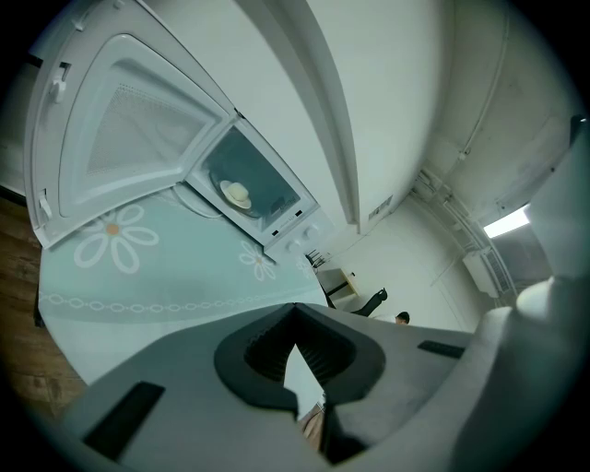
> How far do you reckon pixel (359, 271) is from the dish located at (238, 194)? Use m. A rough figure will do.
3.10 m
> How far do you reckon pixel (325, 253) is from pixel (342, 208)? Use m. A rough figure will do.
1.40 m
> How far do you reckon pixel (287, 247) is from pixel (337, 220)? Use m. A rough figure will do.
1.82 m
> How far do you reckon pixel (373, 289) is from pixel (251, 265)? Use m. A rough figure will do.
3.09 m
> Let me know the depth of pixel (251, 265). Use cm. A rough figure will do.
39 cm
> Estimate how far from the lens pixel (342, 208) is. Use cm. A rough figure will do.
187 cm
